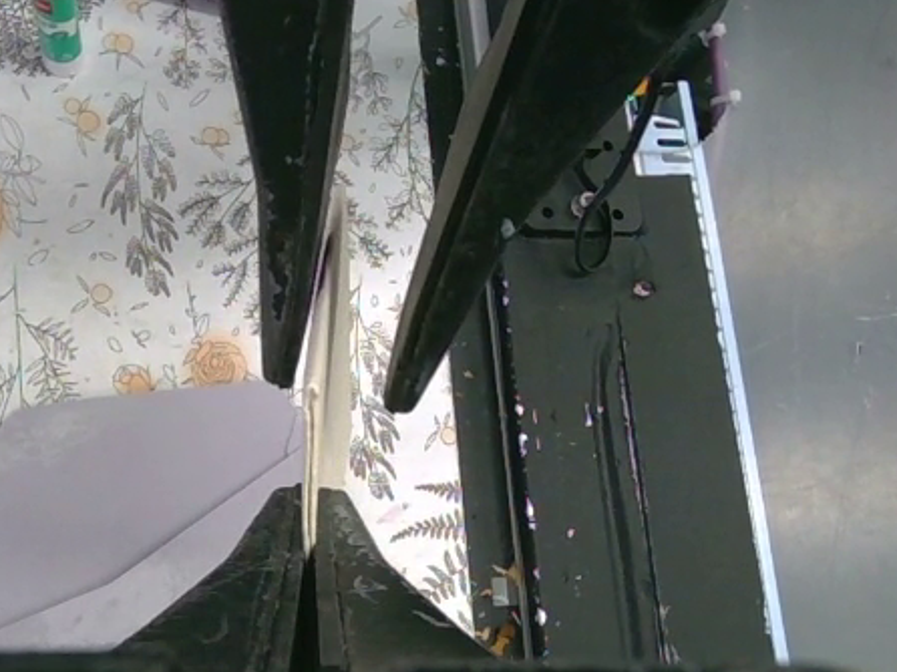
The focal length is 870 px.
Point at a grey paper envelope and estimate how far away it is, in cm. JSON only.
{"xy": [97, 475], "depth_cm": 38.3}
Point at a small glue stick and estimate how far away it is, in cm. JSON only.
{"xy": [55, 19], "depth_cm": 38.4}
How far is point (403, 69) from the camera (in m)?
0.464
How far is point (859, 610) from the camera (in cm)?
43.7
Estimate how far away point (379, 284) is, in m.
0.432
